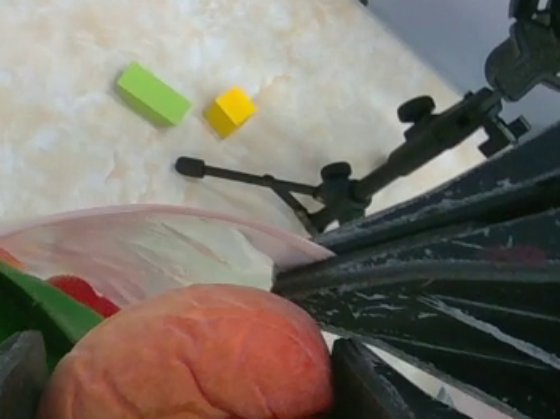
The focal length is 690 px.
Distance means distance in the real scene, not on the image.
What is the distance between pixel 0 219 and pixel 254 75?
24.5 cm

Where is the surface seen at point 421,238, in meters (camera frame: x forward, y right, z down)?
(0.149, 0.029, 0.006)

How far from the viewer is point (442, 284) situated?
147mm

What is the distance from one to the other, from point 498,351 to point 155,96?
39.5 cm

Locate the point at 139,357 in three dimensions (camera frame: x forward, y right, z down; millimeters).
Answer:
(119, -25, 26)

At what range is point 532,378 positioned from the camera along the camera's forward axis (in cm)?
16.4

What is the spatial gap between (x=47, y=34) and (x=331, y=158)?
0.246 metres

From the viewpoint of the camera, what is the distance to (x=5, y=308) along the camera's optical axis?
17.5 centimetres

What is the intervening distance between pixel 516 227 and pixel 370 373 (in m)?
0.041

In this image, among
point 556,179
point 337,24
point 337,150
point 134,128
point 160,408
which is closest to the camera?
point 160,408

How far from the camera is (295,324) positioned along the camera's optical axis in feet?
0.428

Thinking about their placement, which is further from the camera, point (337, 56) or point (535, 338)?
point (337, 56)

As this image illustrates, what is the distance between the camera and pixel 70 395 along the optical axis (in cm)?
12.0

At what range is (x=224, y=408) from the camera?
114 millimetres

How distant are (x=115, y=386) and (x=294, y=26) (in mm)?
541

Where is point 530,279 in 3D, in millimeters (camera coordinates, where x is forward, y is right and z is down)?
(131, 45, 13)

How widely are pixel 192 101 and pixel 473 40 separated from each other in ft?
1.038

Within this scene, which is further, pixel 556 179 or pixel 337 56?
pixel 337 56

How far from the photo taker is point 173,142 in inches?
20.62

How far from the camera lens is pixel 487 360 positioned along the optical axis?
0.166 m

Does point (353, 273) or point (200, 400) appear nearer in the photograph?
point (200, 400)

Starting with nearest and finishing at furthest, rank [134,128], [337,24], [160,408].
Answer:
[160,408]
[134,128]
[337,24]

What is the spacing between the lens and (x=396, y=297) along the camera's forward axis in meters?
0.153
